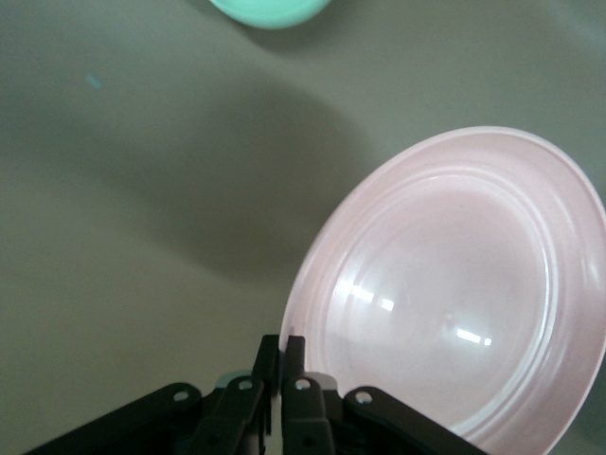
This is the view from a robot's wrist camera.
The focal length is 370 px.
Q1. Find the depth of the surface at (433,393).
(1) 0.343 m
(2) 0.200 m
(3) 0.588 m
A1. (2)

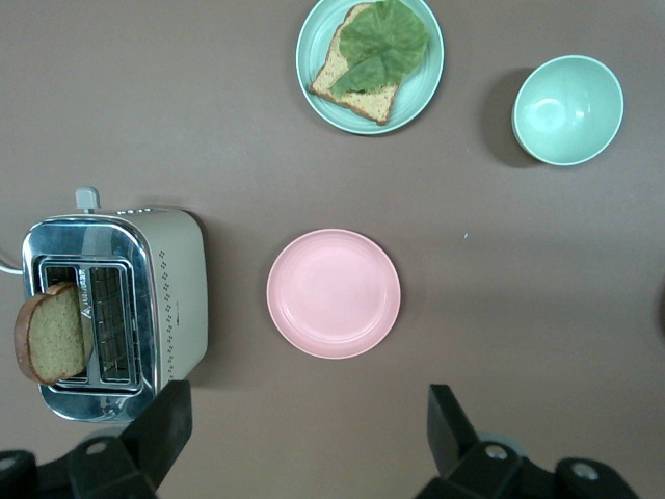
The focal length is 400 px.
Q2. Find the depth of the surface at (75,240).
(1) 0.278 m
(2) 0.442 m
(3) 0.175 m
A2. (2)

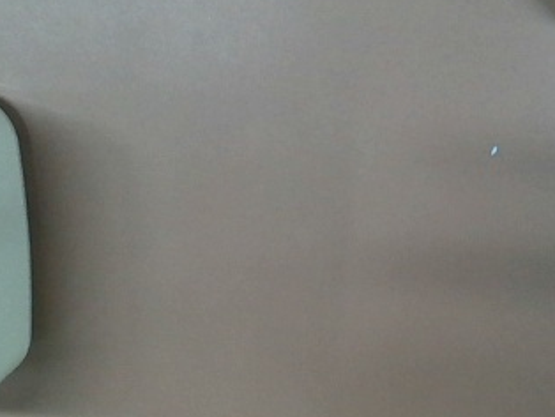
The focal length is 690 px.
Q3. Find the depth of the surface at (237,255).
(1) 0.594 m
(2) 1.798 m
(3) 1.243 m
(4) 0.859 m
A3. (1)

